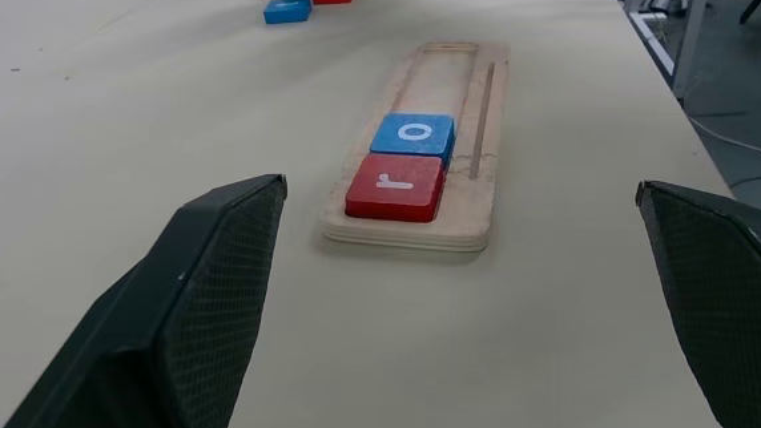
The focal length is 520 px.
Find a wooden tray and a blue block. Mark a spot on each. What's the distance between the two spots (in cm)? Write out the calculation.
Wooden tray: at (456, 80), depth ≈ 26.7 cm
Blue block: at (421, 134), depth ≈ 21.0 cm
Gap in the image plane ≈ 3.6 cm
Depth gap = 26.7 − 21.0 = 5.7 cm
Total distance = √(gap in the image plane² + depth gap²) = √(3.6² + 5.7²) = 6.7 cm
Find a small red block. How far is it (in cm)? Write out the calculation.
Pixel: (394, 186)
Edges: (351, 184), (441, 190)
Apparent size = √((441 − 351)² + (190 − 184)²) = 90 px
Physical size ≈ 3.2 cm
Depth = focal length × physical size ÷ apparent size = 520 × 3.2 ÷ 90 = 18.5 cm
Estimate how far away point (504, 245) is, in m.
0.175
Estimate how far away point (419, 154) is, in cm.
20.0
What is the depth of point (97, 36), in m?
0.375
